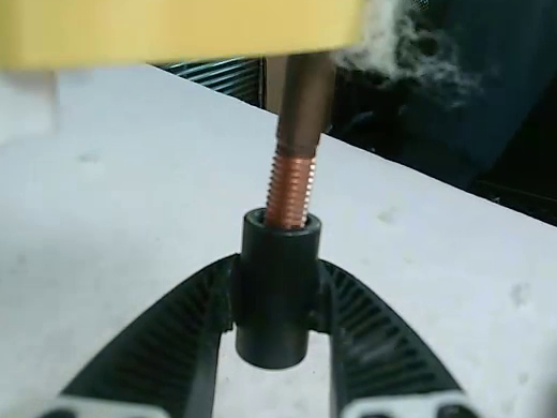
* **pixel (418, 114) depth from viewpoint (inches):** 16
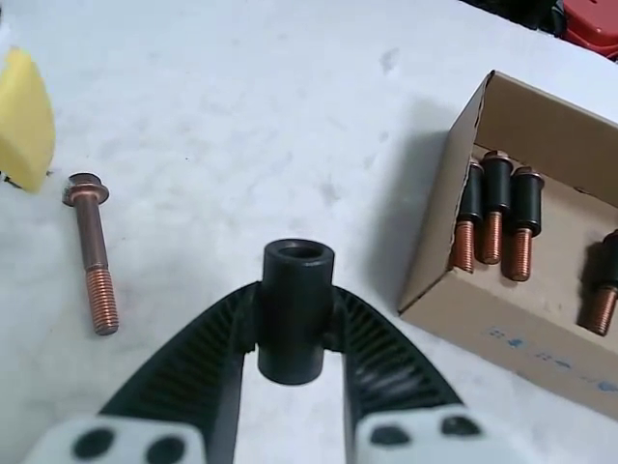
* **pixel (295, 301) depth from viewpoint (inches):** 5
